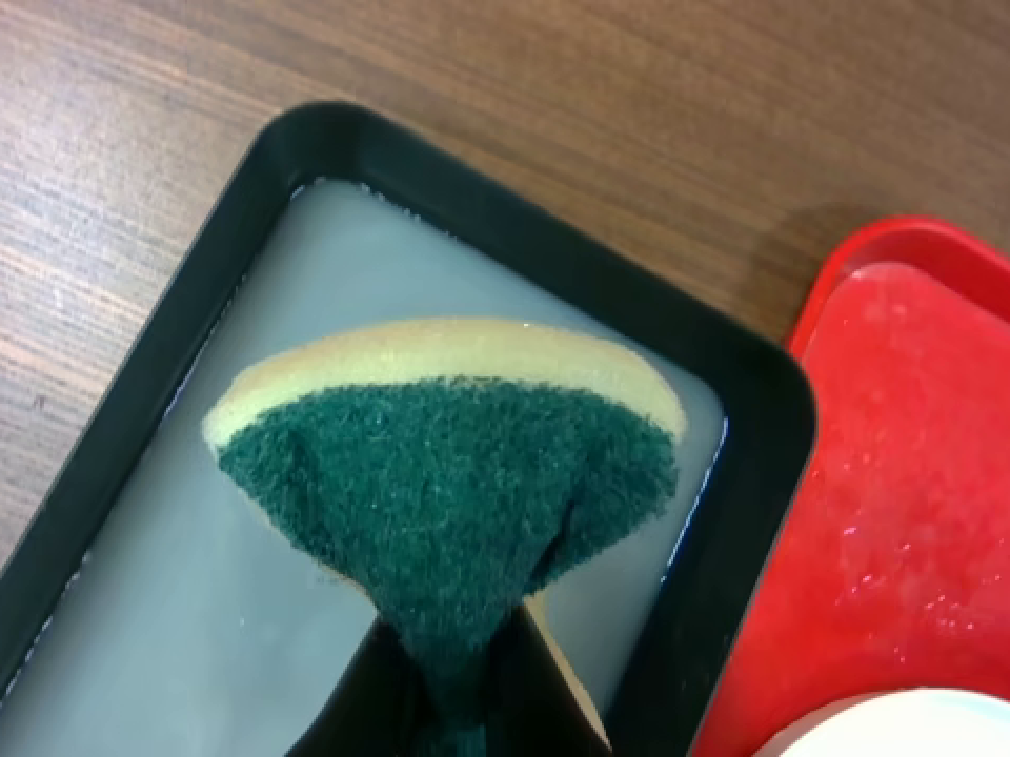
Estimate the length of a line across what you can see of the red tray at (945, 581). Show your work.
Physical size ≈ 17.4 cm
Edge pixels: (912, 219), (912, 686)
Size in the image = 686 − 219 = 467 px
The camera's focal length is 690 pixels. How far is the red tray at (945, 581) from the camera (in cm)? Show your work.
Distance = focal length × physical size / size in the image = 690 × 17.4 / 467 = 25.7 cm
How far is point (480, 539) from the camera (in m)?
0.07
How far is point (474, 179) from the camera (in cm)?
19.9
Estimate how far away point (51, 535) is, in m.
0.18
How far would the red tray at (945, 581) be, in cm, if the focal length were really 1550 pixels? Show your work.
Distance = focal length × physical size / size in the image = 1550 × 17.4 / 467 = 57.8 cm
